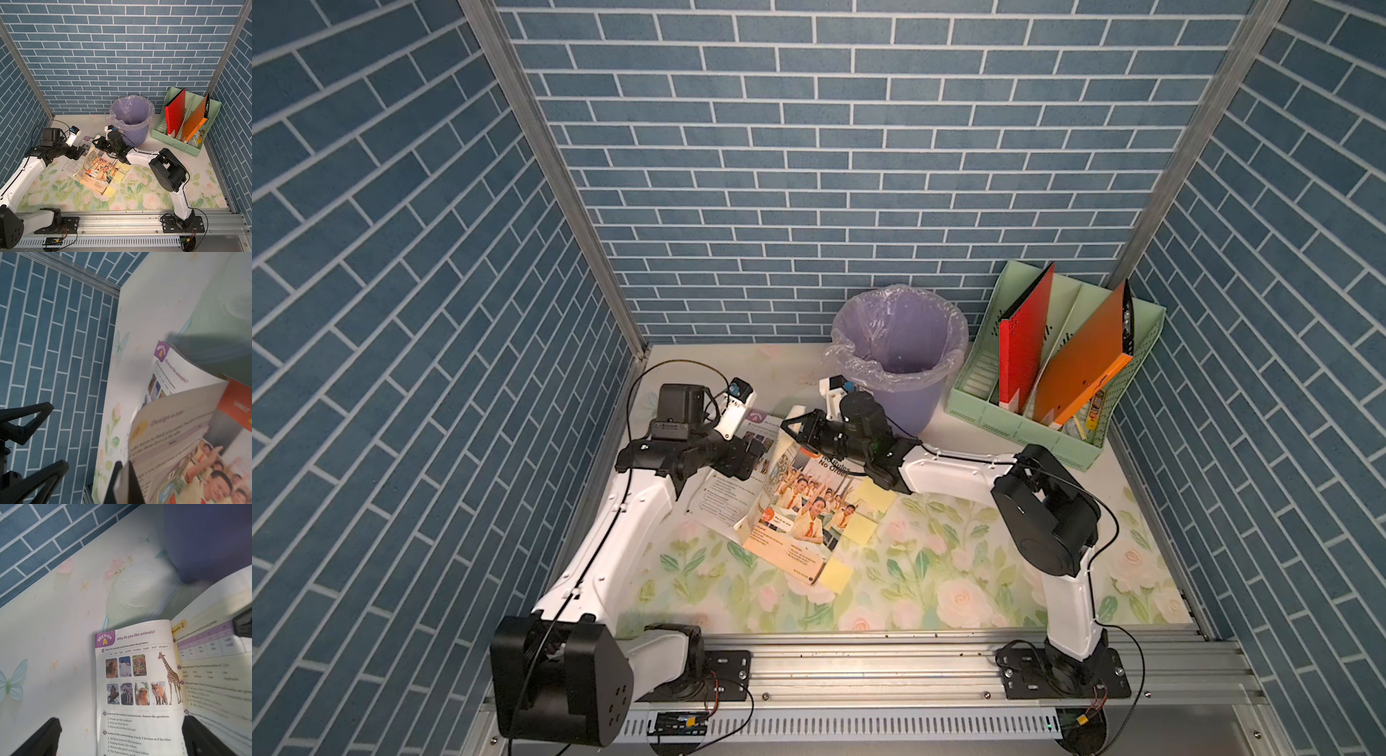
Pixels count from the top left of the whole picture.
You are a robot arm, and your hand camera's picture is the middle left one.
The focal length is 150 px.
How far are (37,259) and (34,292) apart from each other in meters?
0.10

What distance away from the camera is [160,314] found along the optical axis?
325 millimetres

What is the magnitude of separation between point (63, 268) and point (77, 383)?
370mm

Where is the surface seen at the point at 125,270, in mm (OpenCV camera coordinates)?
(-4, -339, 515)

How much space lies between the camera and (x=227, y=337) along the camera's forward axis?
0.20m

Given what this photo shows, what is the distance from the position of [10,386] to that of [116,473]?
1.667ft

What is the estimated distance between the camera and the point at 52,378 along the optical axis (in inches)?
19.83

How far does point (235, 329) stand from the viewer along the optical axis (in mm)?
189

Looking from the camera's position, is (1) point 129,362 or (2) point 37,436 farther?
(2) point 37,436

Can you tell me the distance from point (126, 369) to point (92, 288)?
35.1 cm

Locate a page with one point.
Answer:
(169, 427)

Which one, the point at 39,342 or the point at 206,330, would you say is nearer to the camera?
the point at 206,330

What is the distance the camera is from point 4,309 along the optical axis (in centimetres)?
43.7

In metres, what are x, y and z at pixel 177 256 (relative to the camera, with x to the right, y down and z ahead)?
(0.102, -0.226, 0.309)

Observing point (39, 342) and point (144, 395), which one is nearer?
point (144, 395)

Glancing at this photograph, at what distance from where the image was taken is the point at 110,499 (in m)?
0.06

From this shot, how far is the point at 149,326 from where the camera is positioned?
1.158 feet

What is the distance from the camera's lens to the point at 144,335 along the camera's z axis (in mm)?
366
